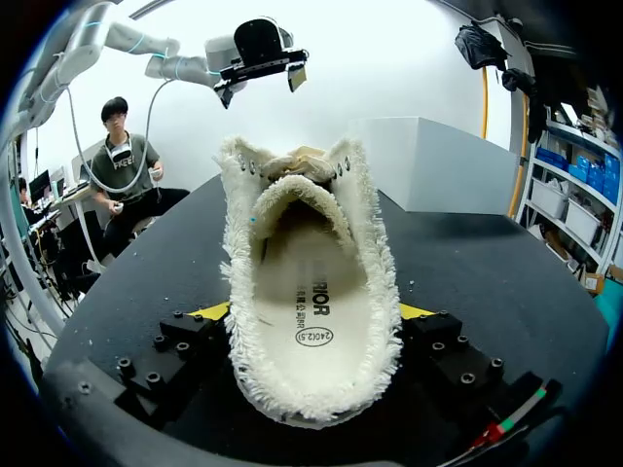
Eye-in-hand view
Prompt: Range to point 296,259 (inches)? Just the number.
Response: 5.1

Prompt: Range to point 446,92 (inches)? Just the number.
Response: 43.4

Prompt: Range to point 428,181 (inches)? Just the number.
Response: 10.3

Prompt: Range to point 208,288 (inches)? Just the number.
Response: 5.5

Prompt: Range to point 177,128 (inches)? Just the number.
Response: 49.9

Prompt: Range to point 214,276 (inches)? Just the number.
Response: 6.0

